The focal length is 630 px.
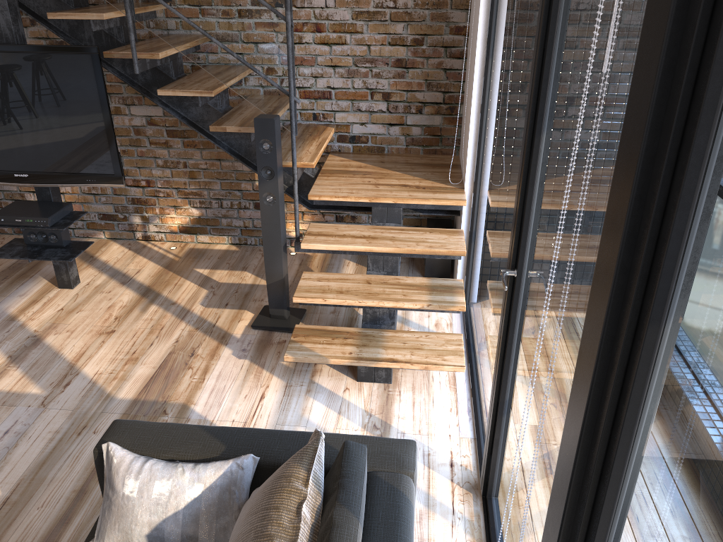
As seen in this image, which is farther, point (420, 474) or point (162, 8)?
point (162, 8)

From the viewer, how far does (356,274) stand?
3445 millimetres

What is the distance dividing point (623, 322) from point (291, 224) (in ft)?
12.4

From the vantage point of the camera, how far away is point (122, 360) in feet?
11.0

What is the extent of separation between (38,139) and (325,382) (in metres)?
2.08

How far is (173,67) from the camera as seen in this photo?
3629 mm

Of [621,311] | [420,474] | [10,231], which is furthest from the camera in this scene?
[10,231]

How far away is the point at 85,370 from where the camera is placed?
3.26m

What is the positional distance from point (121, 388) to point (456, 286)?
1787 mm

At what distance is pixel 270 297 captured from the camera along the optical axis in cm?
362

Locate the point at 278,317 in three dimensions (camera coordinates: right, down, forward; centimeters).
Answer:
(-49, 22, 369)

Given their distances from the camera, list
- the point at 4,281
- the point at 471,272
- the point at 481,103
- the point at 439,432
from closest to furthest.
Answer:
the point at 439,432 < the point at 481,103 < the point at 471,272 < the point at 4,281

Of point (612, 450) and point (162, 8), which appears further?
point (162, 8)

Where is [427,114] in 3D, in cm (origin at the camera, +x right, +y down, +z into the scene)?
(44, -109, 413)

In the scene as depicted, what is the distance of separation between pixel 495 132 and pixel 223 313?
1944 millimetres

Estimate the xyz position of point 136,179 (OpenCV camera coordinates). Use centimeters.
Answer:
(-163, -73, 454)

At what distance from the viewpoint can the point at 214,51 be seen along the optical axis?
3.14 metres

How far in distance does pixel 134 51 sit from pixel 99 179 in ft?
2.58

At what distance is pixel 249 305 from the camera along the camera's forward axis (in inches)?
153

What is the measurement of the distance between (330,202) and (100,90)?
4.42ft

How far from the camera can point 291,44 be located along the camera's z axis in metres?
3.05

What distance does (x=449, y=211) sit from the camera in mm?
3905
